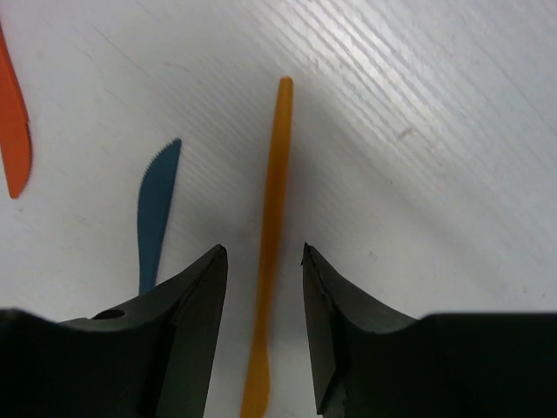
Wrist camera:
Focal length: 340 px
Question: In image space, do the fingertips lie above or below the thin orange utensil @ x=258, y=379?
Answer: above

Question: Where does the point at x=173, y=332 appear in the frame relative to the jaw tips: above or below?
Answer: below

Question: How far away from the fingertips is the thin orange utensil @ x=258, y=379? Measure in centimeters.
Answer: 7.6

